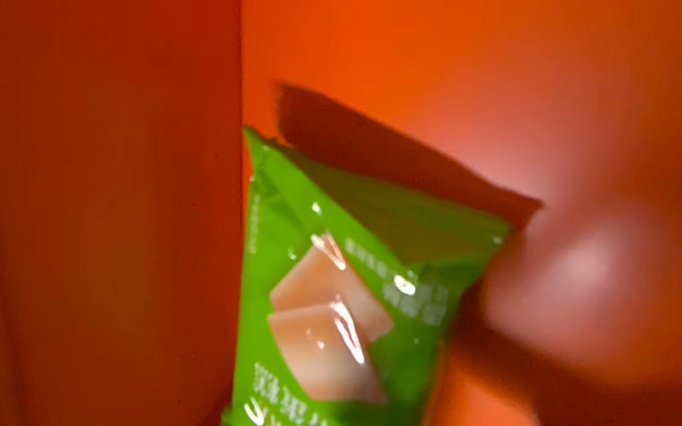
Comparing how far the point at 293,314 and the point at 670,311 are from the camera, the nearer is the point at 670,311.
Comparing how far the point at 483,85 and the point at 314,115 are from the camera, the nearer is the point at 483,85.
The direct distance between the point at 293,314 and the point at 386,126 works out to 0.03 m.
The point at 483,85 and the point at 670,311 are 0.04 m apart.
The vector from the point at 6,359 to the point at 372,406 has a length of 0.05 m.
